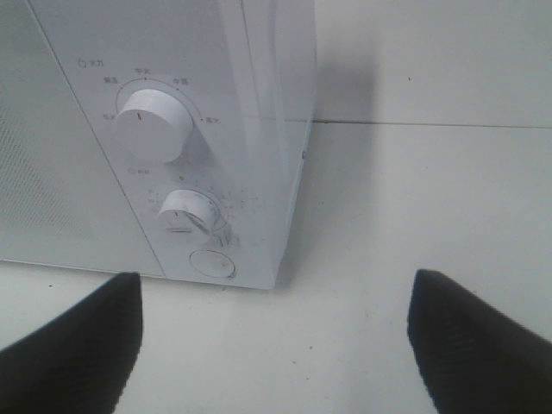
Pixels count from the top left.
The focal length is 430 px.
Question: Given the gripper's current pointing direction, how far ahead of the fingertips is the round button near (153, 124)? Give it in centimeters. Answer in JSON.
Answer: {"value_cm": 11.5}

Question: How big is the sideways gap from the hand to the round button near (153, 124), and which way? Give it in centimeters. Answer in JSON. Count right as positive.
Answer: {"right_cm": -5.9}

